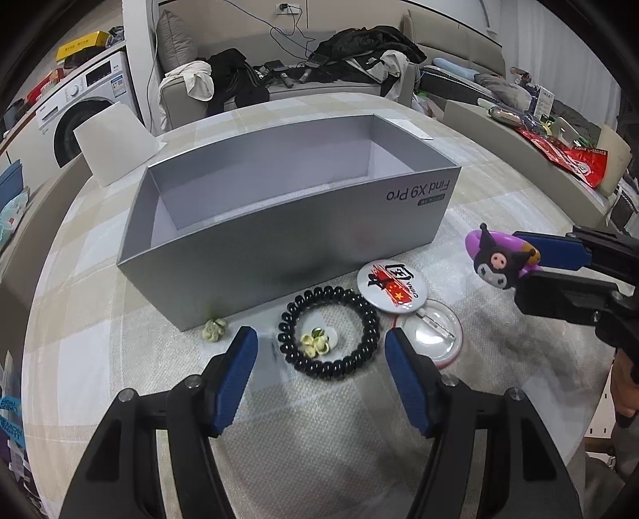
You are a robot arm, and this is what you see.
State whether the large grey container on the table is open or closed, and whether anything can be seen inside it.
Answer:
It is open at the top, and nothing can be seen inside it.
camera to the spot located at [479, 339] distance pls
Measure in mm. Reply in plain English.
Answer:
Roughly 119 mm.
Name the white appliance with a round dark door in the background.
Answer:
A washing machine
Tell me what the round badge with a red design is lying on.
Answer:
The checkered tablecloth
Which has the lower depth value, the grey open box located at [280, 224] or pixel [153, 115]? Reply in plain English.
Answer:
That would be the grey open box located at [280, 224].
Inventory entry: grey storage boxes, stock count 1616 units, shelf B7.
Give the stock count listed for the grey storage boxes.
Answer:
1616 units
